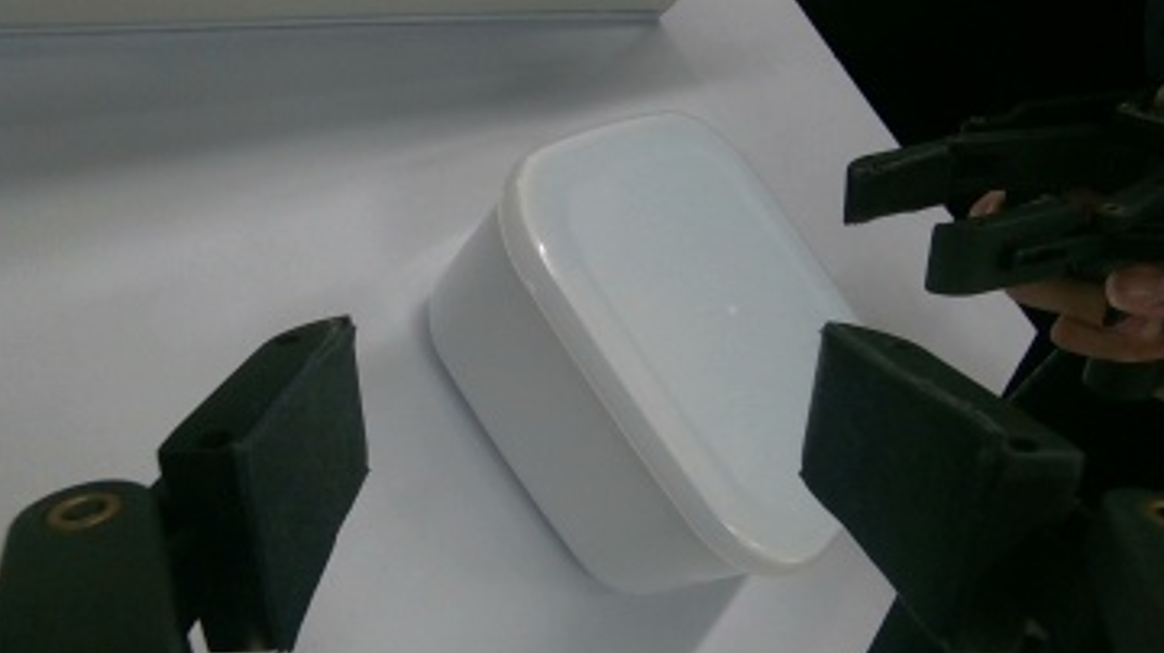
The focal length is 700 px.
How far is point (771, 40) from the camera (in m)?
0.463
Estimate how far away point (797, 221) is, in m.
0.376
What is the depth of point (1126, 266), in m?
0.226
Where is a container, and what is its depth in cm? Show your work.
Position in the image: (648, 344)
Edge pixels: (524, 163), (802, 564)
Span in the image = √((802 - 524)² + (564 - 163)²) = 488 px
Real span ≈ 11.4 cm
Distance = focal length × real span / span in the image = 700 × 11.4 / 488 = 16.4 cm
